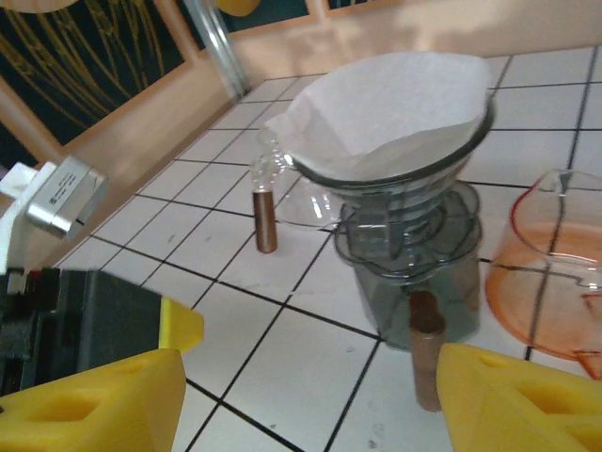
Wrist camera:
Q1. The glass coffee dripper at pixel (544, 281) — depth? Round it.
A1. 11 inches

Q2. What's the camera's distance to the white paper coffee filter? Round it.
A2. 8 inches

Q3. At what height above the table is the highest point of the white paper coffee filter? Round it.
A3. 7 inches

